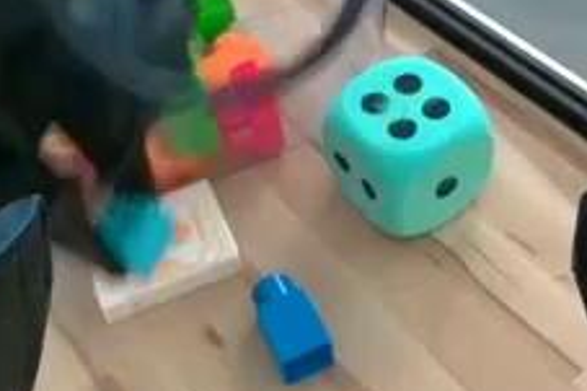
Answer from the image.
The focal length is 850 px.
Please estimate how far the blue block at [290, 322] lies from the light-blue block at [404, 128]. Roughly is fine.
13 cm
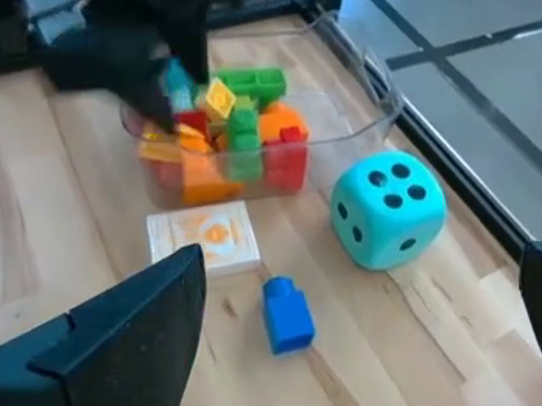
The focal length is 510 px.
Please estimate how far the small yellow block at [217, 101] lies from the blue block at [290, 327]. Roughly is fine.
24 cm
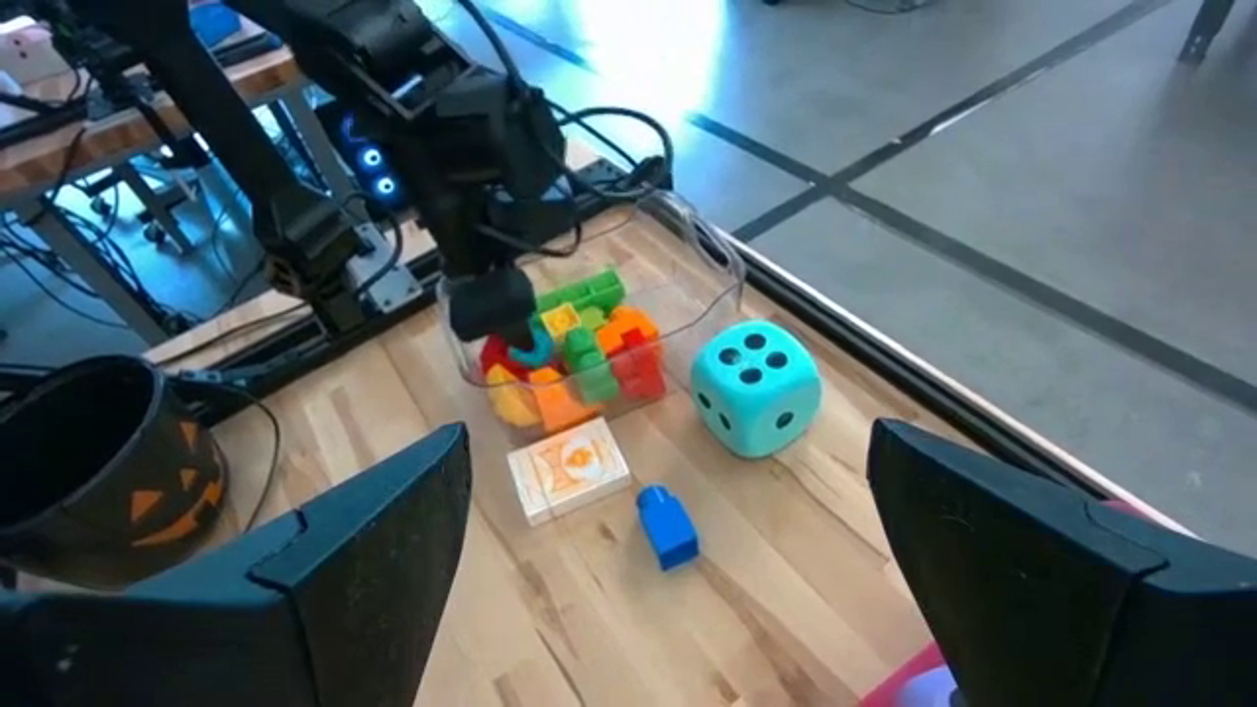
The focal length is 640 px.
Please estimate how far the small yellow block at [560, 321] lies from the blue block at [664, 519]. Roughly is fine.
23 cm
